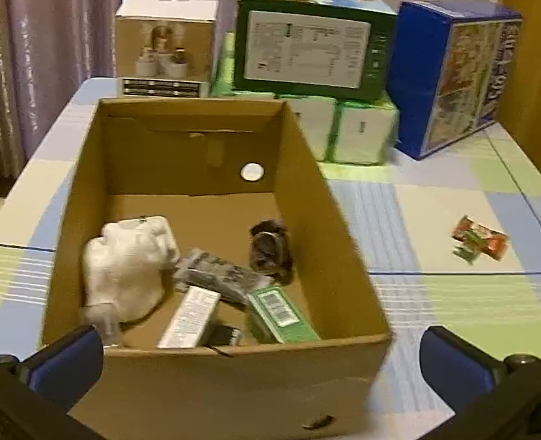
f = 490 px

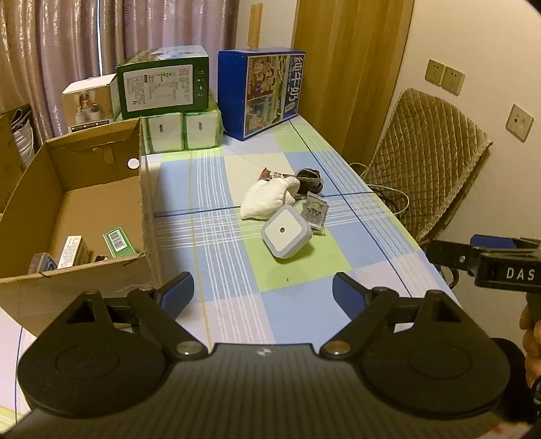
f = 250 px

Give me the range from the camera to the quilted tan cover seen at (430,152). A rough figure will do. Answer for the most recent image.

around 0.73 m

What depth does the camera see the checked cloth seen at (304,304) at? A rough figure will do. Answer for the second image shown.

around 0.32 m

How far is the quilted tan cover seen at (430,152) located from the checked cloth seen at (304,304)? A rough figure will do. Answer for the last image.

around 0.75 m

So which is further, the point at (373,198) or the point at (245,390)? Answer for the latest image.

the point at (373,198)

